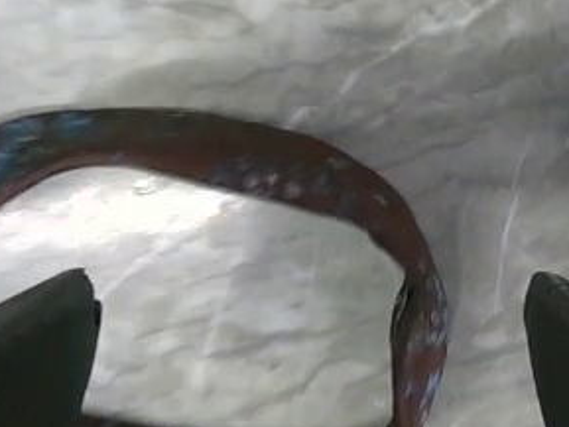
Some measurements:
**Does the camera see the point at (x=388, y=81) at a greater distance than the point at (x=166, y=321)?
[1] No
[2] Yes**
1

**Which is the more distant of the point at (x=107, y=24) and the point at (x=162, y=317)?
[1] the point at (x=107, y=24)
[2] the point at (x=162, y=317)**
2

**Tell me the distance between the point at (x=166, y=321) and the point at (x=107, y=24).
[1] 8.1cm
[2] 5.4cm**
1

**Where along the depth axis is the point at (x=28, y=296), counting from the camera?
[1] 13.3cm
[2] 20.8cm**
1

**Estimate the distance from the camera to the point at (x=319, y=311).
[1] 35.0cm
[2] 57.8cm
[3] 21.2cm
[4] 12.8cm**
3

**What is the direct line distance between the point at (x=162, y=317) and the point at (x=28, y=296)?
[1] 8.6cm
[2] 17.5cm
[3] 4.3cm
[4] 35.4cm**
1

